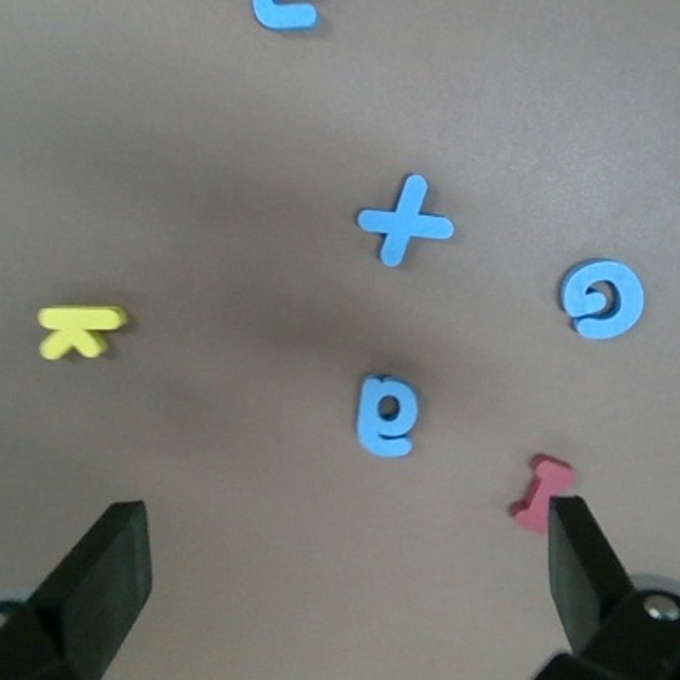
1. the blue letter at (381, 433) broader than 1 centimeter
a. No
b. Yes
b. Yes
